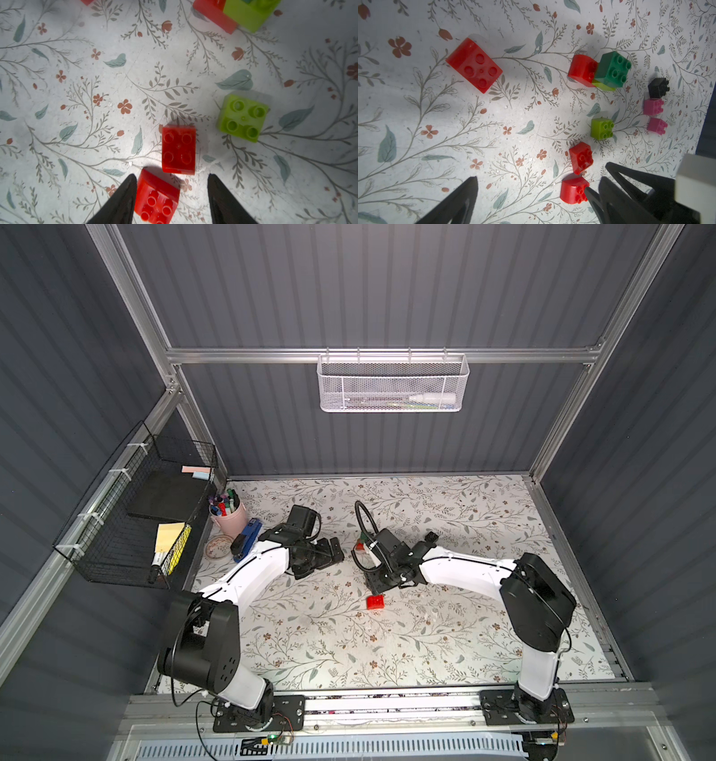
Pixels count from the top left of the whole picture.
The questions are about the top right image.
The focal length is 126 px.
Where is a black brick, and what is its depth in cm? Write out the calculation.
Pixel: (658, 87)
Endpoints: (657, 77), (659, 98)
Size in pixels = sqrt((659 - 657)**2 + (98 - 77)**2) = 21 px
Physical size ~ 4.4 cm
Distance = focal length * physical size / size in pixels = 126 * 4.4 / 21 = 26.4 cm
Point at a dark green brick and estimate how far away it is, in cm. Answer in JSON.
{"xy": [612, 68], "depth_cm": 15.3}
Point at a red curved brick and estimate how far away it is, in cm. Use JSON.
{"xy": [583, 70], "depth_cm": 18.2}
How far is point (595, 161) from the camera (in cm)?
25.4
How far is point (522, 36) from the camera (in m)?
0.16
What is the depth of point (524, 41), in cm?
16.1
